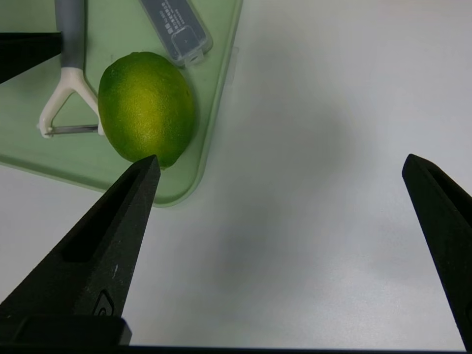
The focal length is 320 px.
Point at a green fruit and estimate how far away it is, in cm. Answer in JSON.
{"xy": [145, 98], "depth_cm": 20.6}
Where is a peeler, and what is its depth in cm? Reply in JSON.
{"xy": [71, 76], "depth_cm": 27.0}
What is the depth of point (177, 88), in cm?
22.1
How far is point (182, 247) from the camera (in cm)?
26.4
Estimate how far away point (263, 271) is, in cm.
25.0
